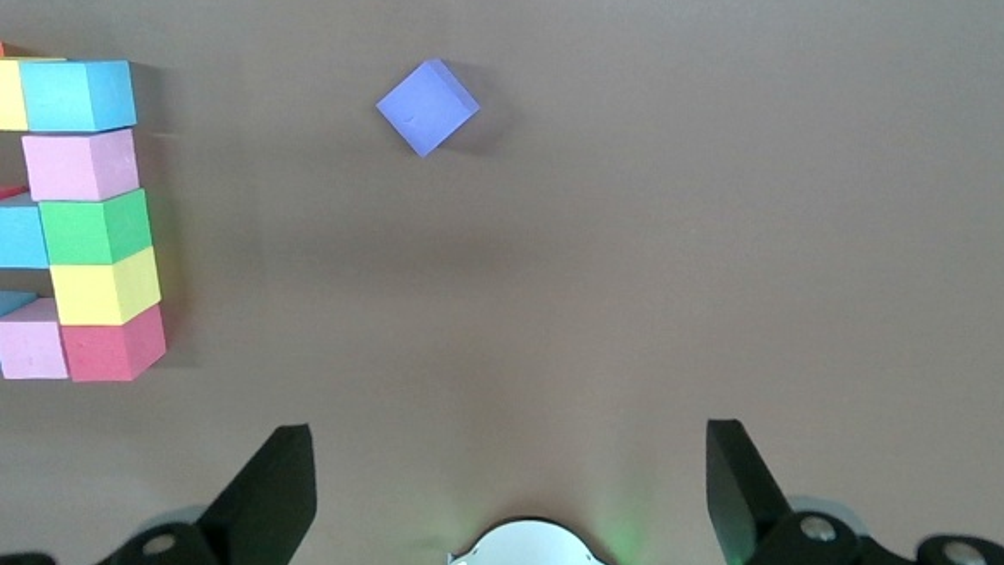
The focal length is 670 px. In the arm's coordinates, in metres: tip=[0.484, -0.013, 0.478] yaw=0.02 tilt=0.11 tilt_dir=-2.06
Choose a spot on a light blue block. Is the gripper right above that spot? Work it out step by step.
Light blue block: at (426, 109)
Where the gripper would land: (566, 144)
Error right in the image ~ -0.118 m
Error up in the image ~ 0.040 m
Image right, in the arm's axes = (cos(yaw), sin(yaw)) = (cos(0.02), sin(0.02)) = (1.000, 0.020)
Image up, in the arm's axes = (-sin(yaw), cos(yaw)) = (-0.020, 1.000)
Move = error right * image right + error up * image up = -0.118 * (1.000, 0.020) + 0.040 * (-0.020, 1.000) = (-0.119, 0.038) m
Target = tip + move = (0.484, -0.013) + (-0.119, 0.038) = (0.365, 0.025) m
Length of the move = sqrt((-0.119)**2 + 0.038**2) = 0.125 m
Lined up (within 0.02 m)? 0.125 >= 0.02, so no
